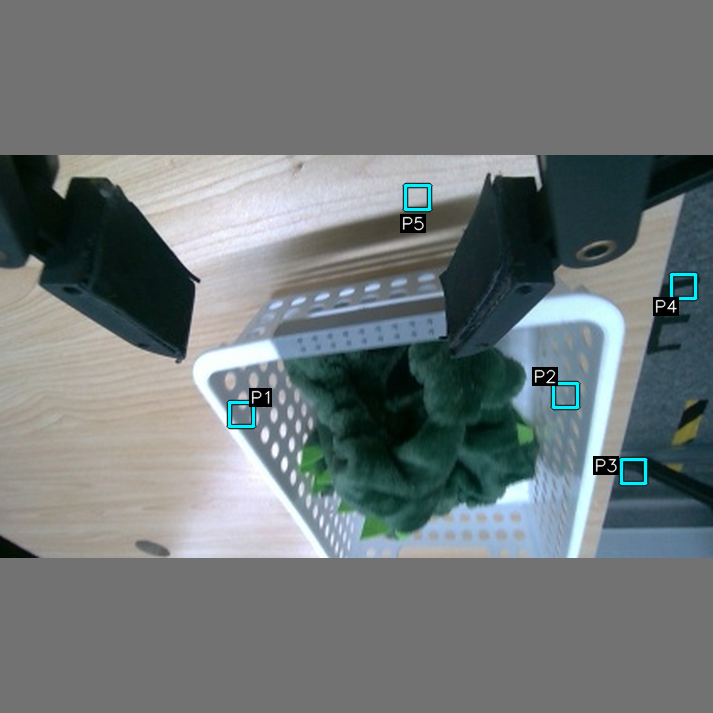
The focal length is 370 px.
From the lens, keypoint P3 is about 112.6cm away.
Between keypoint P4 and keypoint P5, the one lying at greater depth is keypoint P4.
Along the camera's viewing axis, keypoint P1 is 19.1cm out.
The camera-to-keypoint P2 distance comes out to 18.1cm.
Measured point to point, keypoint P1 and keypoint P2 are 16.5cm apart.
